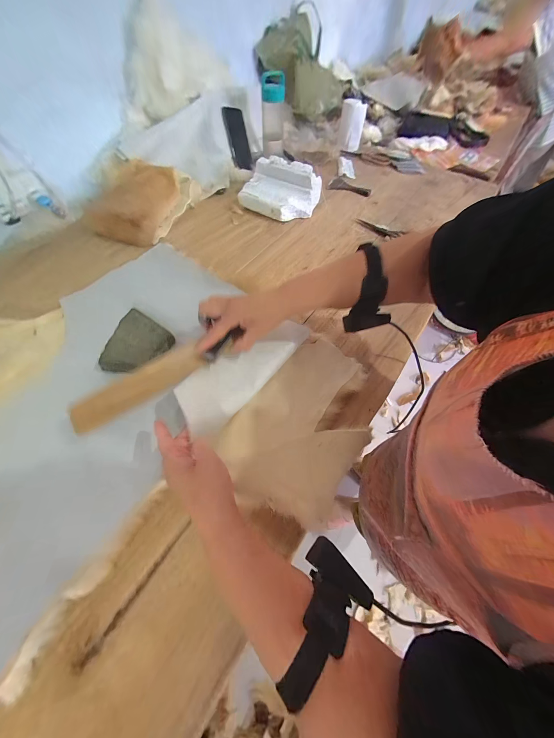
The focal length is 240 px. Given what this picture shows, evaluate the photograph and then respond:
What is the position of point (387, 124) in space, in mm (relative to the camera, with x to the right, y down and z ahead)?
(498, -1101, 1074)

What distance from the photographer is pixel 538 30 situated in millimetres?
1012

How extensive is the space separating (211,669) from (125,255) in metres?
0.759

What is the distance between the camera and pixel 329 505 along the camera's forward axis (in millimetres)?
345

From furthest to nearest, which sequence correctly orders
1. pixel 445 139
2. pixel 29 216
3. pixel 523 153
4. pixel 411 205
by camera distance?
pixel 523 153 > pixel 445 139 > pixel 411 205 > pixel 29 216

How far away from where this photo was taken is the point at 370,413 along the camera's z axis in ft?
1.386

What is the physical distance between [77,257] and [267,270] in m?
0.469

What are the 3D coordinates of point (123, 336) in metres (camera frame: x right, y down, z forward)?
(-0.286, -0.060, 0.445)

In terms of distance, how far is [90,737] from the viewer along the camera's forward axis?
9.65 inches

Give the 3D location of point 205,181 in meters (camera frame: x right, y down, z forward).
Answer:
(-0.238, -0.626, 0.799)

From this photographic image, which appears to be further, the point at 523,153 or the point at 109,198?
the point at 523,153

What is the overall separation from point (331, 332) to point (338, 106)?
3.888 ft

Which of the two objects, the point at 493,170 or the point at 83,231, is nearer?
the point at 83,231

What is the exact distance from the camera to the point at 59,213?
60.4 centimetres

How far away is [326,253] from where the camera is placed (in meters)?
0.628

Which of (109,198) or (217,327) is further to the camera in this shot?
(109,198)

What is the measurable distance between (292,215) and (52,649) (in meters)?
0.896

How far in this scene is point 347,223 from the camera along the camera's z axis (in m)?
0.693

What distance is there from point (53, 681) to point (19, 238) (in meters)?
0.865

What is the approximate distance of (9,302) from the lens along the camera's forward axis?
0.506 metres

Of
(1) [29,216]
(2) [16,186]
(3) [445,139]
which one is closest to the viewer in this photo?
(2) [16,186]

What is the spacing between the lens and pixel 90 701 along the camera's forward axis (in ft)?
0.843

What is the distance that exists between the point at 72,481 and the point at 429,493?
45.8 cm
